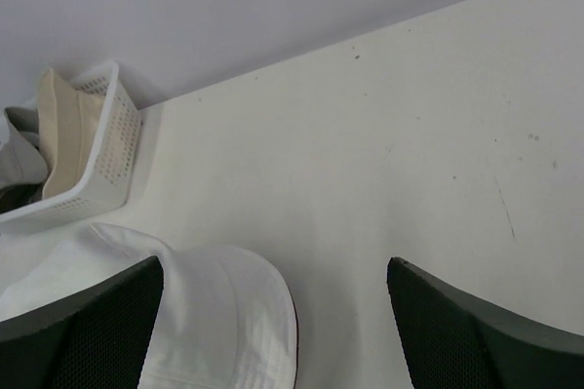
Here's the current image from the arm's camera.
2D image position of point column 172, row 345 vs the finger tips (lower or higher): Lower
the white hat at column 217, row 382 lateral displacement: Left: 3.8 centimeters
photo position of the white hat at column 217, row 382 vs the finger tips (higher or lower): Lower
